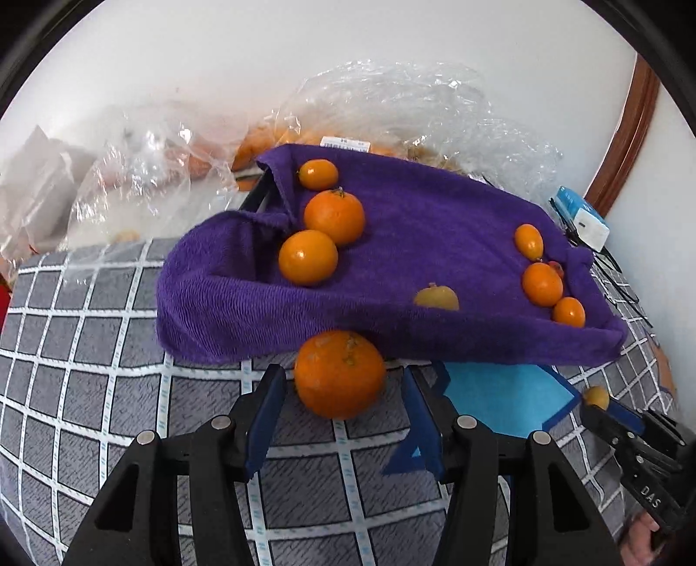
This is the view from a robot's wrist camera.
Query: Determine whether the pale fruit at column 436, row 299 or the surface at column 366, row 233 is closer to the camera.
A. the surface at column 366, row 233
B. the pale fruit at column 436, row 299
Result: B
Query: The surface at column 185, row 164 or the surface at column 531, row 430: which one is farther away from the camera?
A. the surface at column 531, row 430
B. the surface at column 185, row 164
Result: B
Query: Work out how far the surface at column 276, row 372 is from the camera's viewpoint.
A. 0.104 meters
B. 0.053 meters
Result: A
Query: Would you say the large orange at column 340, row 373 lies more than 0.05 meters from where the camera is?
A. Yes
B. No
Result: A
Query: How far are the pale fruit at column 436, row 299 and the surface at column 276, row 372 from each other?
A. 0.028 meters
B. 0.050 meters
C. 0.090 meters
Result: C
Query: What's the z-distance of the surface at column 368, row 501 from the camera?
A. 0.184 meters
B. 0.094 meters
Result: B
Query: Depth-wise, which is further back, the surface at column 417, row 250 or the surface at column 429, row 381?
A. the surface at column 429, row 381
B. the surface at column 417, row 250
Result: B
